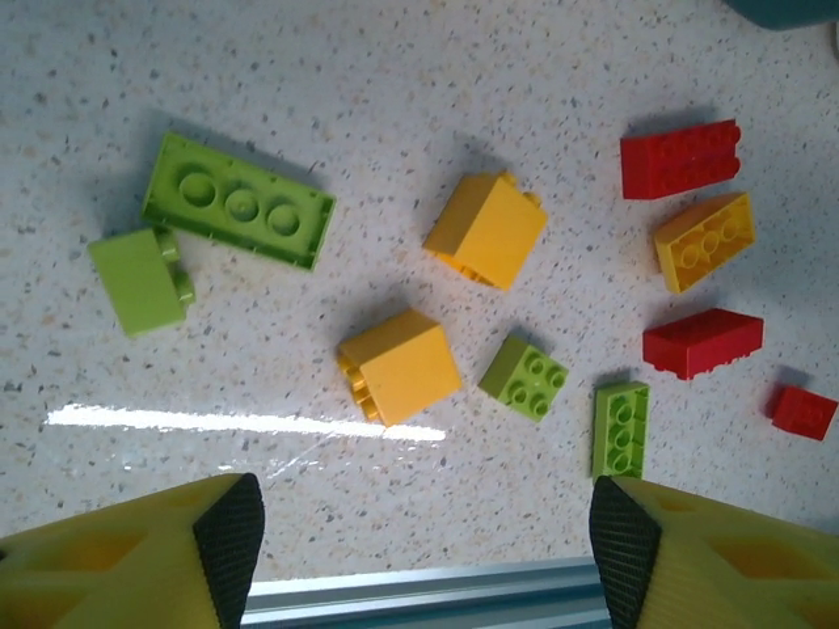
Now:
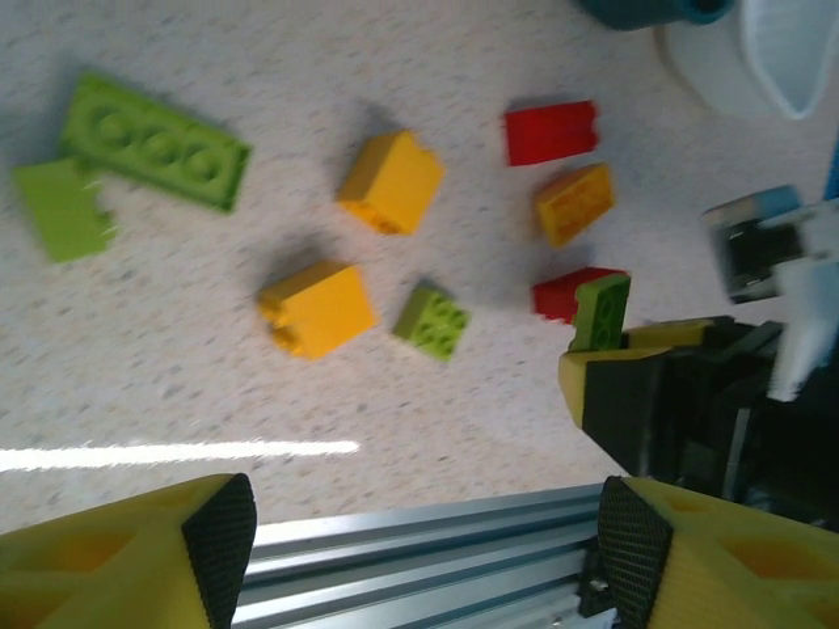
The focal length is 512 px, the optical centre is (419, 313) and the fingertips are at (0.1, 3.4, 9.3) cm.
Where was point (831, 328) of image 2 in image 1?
out of view
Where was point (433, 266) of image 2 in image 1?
[529, 313]
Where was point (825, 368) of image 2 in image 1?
out of view
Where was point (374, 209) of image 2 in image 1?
[465, 261]
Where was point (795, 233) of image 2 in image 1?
out of view
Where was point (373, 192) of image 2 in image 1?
[464, 246]
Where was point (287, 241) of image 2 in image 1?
[371, 291]
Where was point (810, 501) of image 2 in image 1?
out of view
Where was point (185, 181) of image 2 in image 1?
[267, 235]
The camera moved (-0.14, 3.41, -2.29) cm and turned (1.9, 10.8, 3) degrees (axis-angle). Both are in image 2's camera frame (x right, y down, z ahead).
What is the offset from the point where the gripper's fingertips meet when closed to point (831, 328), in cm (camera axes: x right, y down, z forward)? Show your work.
Same point in image 1: out of view, so can't triangulate
Depth by eye ≈ 18.1 cm
Right of the camera ≈ 14.8 cm
Down from the camera ≈ 0.5 cm
Offset = (right, down, depth) − fingertips = (14.8, 0.5, 18.1) − (0.1, 3.4, 9.3) = (14.7, -2.9, 8.8) cm
Would closing now pinch that exact spot? no
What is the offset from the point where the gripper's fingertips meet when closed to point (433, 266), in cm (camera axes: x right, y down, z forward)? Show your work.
Same point in image 1: (529, 313)
Lens distortion: small
Without the rotation = (529, 313) rotated by (-1.9, -10.8, -3) degrees = (431, 327)
Parallax in y = 327 − 266 = 61 px
Pixels from centre = 327 − 313 = 14 px
Depth = (focal length × move down − pixels from centre × move ahead) / parallax = (512 × 3.41 − 14 × (-2.29)) / 61 = (1745.92 − (-32.06)) / 61 = 1777.98 / 61 = 29.1 cm
Right of the camera = (x − centre x) × depth / focal length = (433 − 419) × 29.1 / 512 = 0.8 cm
Down from the camera = (y − centre y) × depth / focal length = (266 − 313) × 29.1 / 512 = -2.7 cm
Offset = (right, down, depth) − fingertips = (0.8, -2.7, 29.1) − (0.1, 3.4, 9.3) = (0.7, -6.1, 19.8) cm
Would closing now pinch that exact spot? no
